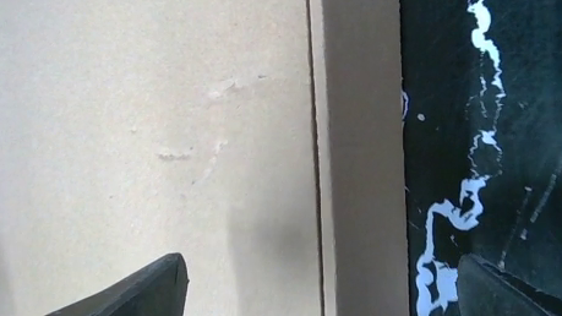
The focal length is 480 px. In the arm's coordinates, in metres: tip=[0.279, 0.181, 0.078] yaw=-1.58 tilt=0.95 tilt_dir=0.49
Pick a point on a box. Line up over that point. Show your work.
Box: at (186, 93)
Going straight down, the gripper lands at: (336, 261)
Gap right in the picture ≈ -0.059 m
Gap up in the picture ≈ 0.058 m
Picture right, in the arm's axes = (cos(yaw), sin(yaw)) = (cos(-1.58), sin(-1.58)) = (-0.009, -1.000)
Picture up, in the arm's axes = (-sin(yaw), cos(yaw)) = (1.000, -0.009)
Move = gap right × picture right + gap up × picture up = -0.059 × (-0.009, -1.000) + 0.058 × (1.000, -0.009) = (0.059, 0.058) m
Goal = tip + move = (0.279, 0.181) + (0.059, 0.058) = (0.338, 0.239) m
Distance to move = √(0.059² + 0.058²) = 0.083 m
Lined up before moving (within 0.02 m)? 0.083 ≥ 0.02, so no
